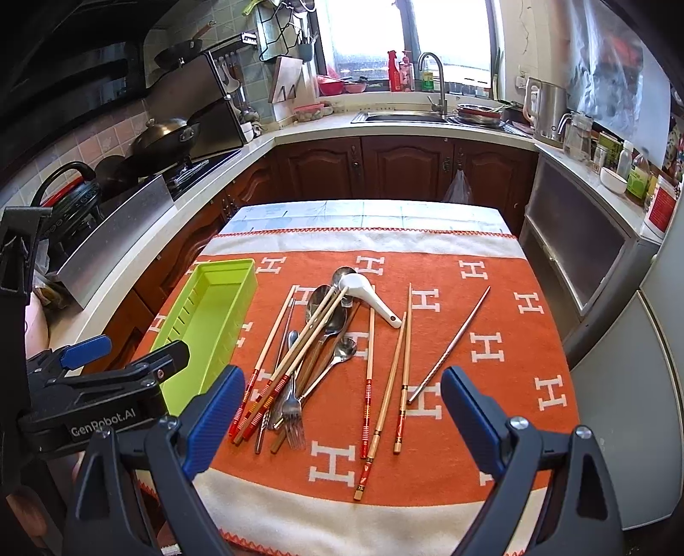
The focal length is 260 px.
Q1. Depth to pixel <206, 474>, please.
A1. 21.3cm

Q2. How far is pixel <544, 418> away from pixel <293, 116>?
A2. 148.3cm

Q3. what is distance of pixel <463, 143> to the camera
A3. 80.3cm

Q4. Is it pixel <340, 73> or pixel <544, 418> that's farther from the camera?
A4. pixel <340, 73>

